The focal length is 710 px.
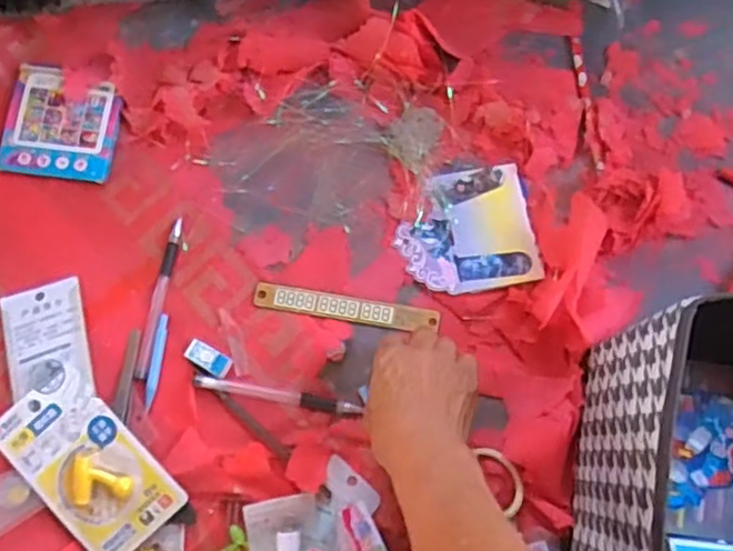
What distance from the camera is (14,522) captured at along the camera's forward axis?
1.721 ft

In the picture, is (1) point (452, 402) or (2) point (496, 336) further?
(2) point (496, 336)

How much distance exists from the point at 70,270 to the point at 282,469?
23.7 cm

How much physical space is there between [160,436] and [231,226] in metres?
0.17

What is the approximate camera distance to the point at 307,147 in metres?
0.59

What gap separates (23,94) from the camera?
606 mm

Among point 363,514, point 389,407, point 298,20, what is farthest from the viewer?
point 298,20

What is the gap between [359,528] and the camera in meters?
0.50

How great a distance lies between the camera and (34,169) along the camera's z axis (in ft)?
1.93

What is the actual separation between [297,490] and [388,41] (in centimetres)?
36.3

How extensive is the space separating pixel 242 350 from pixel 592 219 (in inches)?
11.25

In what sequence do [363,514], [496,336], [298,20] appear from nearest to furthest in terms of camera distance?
[363,514]
[496,336]
[298,20]

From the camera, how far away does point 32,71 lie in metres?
0.61

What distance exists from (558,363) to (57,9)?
50.9 cm

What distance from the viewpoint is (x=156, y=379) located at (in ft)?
1.82

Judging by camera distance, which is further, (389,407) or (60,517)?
(60,517)

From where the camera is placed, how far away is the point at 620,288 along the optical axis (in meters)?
0.57

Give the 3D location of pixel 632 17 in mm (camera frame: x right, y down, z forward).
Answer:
(234, -227, 625)

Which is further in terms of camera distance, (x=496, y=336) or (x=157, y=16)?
(x=157, y=16)

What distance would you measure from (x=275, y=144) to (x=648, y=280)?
322 mm

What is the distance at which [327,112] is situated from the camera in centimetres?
58.9

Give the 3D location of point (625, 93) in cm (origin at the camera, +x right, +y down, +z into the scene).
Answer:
(22.2, -15.5, 60.8)

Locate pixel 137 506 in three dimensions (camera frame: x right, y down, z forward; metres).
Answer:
(-0.169, 0.170, 0.524)
